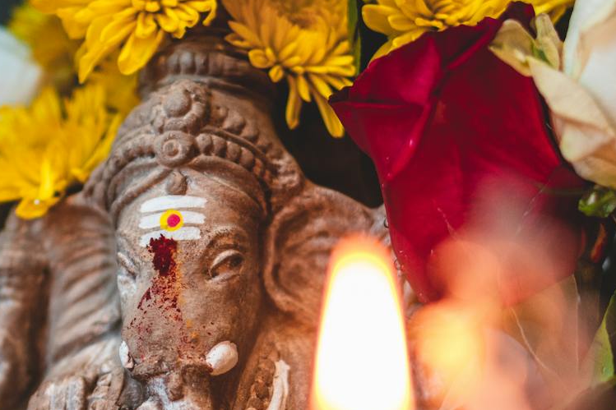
the flame near (x=363, y=347) z-depth (inches):
15.1
the stone statue near (x=170, y=367) distance from lens (inches):
17.5
the red rose near (x=466, y=160) z distance from camera (inches):
16.6
real distance the stone statue near (x=170, y=367) to the flame near (x=363, y=347) (inches):
2.9
range to point (x=595, y=260) (inches):
17.0
